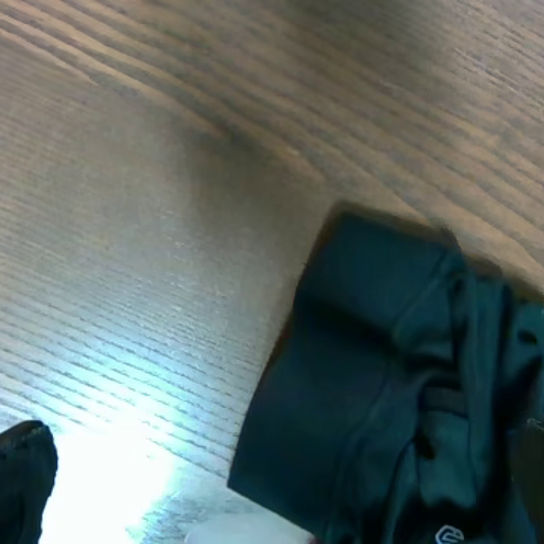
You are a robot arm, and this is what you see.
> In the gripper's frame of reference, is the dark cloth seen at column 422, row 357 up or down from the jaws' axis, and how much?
down 9.8 cm
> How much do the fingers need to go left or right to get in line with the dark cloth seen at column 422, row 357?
right 8.0 cm
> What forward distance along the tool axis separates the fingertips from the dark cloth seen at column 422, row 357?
16.4 cm
